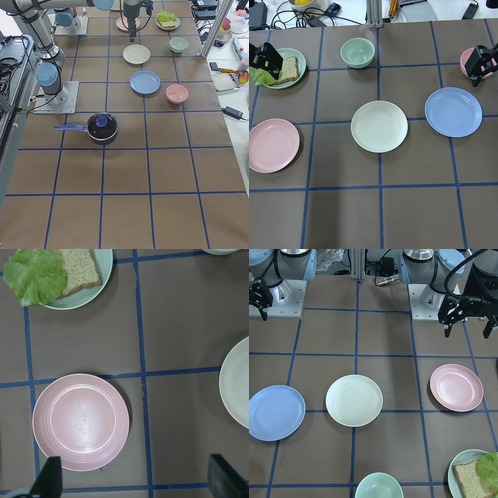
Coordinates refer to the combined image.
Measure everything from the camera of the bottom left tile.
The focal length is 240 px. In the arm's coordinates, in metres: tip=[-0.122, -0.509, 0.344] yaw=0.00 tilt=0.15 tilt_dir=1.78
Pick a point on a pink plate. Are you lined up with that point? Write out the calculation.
Pink plate: pixel (81, 421)
Spot straight below the gripper: (127, 408)
Offset right in the picture ≈ -0.100 m
Offset up in the picture ≈ -0.030 m
Picture right, in the arm's axes = (cos(yaw), sin(yaw)) = (cos(0.00), sin(0.00)) = (1.000, 0.000)
Picture up, in the arm's axes = (-sin(yaw), cos(yaw)) = (0.000, 1.000)
Move = offset right × picture right + offset up × picture up = -0.100 × (1.000, 0.000) + (-0.030) × (0.000, 1.000) = (-0.100, -0.030) m
Goal = tip + move = (-0.122, -0.509) + (-0.100, -0.030) = (-0.222, -0.539) m
Distance to move = √((-0.100)² + (-0.030)²) = 0.104 m
Lined up (within 0.02 m)? 0.104 ≥ 0.02, so no
